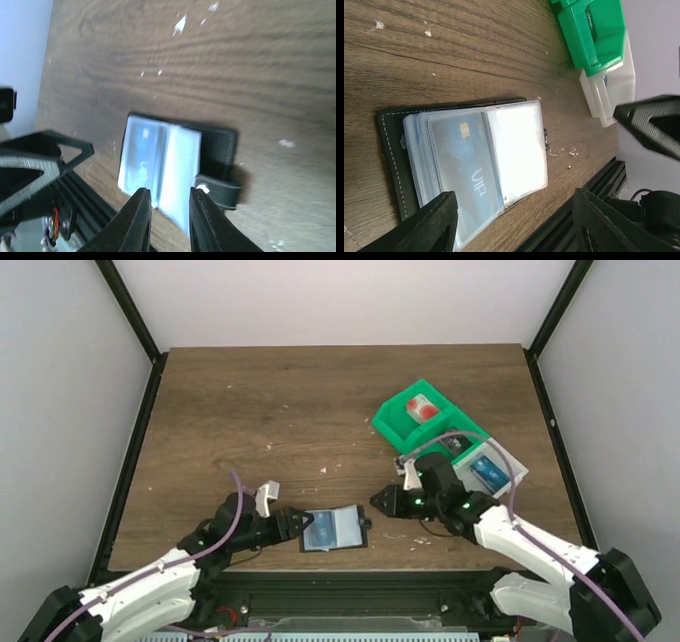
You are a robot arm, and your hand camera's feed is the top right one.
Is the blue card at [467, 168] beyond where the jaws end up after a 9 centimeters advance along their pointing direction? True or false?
false

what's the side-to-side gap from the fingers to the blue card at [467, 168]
left by 3.5 centimeters

